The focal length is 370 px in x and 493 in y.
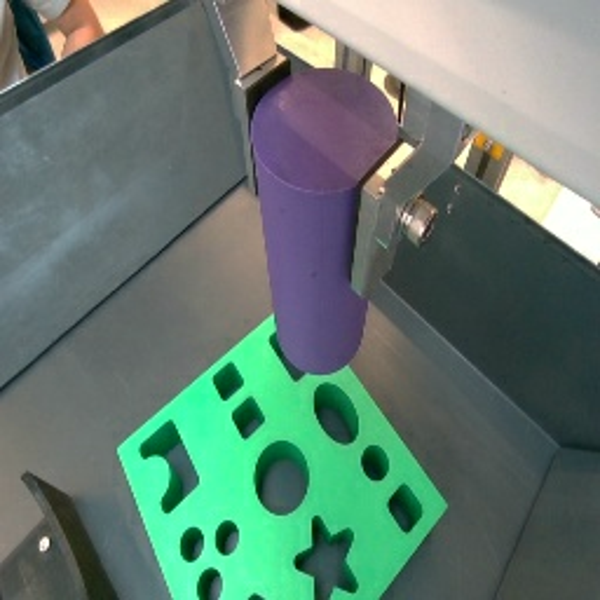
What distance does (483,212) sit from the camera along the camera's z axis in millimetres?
359

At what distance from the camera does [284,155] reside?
121 mm

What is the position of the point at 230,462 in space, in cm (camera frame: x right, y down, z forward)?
(-6.2, 12.1, 36.0)

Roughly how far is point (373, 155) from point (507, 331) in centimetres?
35.5

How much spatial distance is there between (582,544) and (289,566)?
26.2 centimetres

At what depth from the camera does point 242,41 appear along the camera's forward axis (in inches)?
5.09

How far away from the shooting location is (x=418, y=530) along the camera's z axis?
332 mm

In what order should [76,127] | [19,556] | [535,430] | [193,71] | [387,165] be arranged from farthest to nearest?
[193,71]
[76,127]
[535,430]
[19,556]
[387,165]

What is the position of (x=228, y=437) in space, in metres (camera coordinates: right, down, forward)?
(-0.066, 0.105, 0.372)

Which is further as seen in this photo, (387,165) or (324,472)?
(324,472)

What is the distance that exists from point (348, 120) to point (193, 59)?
1.666 ft

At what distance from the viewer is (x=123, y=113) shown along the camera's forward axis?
1.649 feet

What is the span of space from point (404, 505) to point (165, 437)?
256mm

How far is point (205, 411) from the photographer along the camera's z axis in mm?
383

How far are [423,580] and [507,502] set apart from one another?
0.377ft

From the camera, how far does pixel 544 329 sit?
1.202 feet

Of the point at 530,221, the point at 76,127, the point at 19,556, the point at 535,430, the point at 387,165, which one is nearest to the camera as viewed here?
the point at 387,165

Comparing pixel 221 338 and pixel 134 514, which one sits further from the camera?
pixel 221 338

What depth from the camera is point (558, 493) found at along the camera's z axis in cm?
37.1

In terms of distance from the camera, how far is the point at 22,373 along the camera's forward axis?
1.503 ft

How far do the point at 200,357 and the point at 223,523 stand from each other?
17.0 centimetres

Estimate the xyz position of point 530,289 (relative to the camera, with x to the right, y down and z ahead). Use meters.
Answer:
(0.235, -0.008, 0.359)

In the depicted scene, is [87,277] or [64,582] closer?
[64,582]
